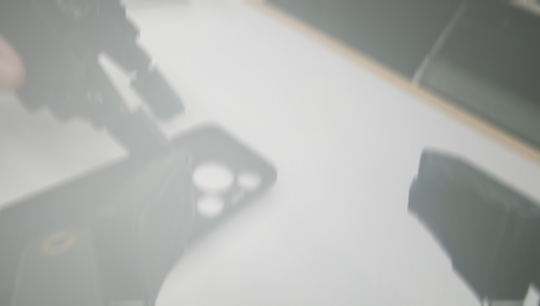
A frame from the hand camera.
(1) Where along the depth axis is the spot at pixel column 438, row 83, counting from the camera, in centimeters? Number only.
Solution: 158.3
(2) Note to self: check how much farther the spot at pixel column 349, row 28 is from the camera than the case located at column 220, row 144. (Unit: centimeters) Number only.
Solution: 140.7
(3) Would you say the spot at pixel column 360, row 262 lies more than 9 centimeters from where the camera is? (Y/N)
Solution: Y
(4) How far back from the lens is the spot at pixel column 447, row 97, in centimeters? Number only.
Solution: 158.4
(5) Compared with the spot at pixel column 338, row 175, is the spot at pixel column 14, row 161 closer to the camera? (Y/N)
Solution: Y
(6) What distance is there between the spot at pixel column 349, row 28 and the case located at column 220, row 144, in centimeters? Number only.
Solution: 163.8
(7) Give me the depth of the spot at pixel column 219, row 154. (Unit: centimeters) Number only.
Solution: 23.2
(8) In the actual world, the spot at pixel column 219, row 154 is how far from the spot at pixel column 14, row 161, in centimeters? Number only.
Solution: 12.7
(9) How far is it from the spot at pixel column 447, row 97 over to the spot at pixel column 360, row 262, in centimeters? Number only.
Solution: 169.3
